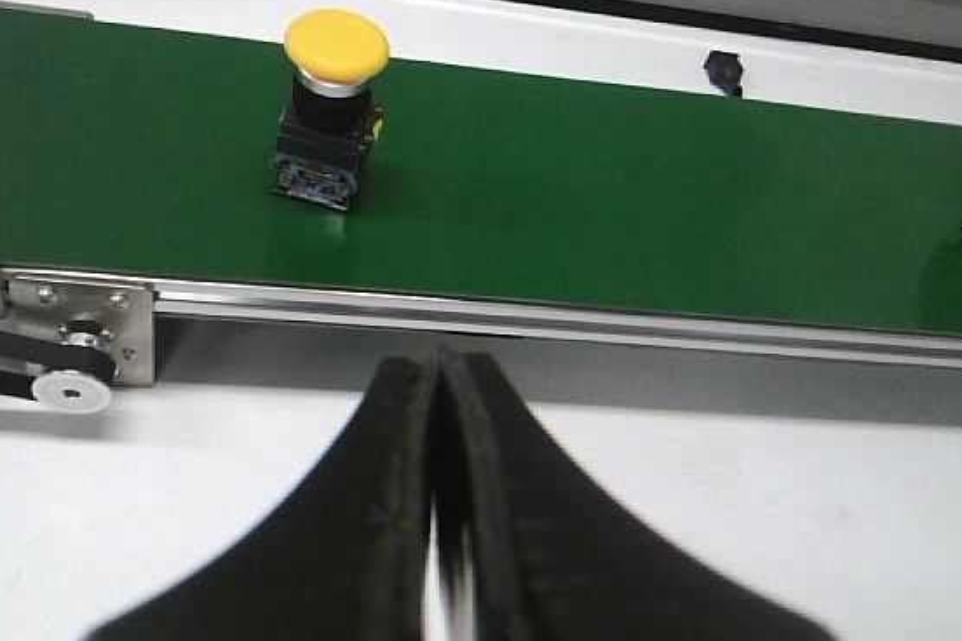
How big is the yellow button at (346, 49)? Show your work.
True size: about 3.5 cm
Edges: (287, 30), (385, 62)
Size in the image = sqrt((385 - 287)^2 + (62 - 30)^2) = 103 px
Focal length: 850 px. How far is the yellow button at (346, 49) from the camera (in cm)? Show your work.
Distance from the camera = focal length * true size / size in the image = 850 * 3.5 / 103 = 28.9 cm
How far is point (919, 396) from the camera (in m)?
0.435
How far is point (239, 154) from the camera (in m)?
0.365
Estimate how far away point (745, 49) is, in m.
0.634
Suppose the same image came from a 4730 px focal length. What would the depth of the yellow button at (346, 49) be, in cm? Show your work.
Distance from the camera = focal length * true size / size in the image = 4730 * 3.5 / 103 = 160.7 cm
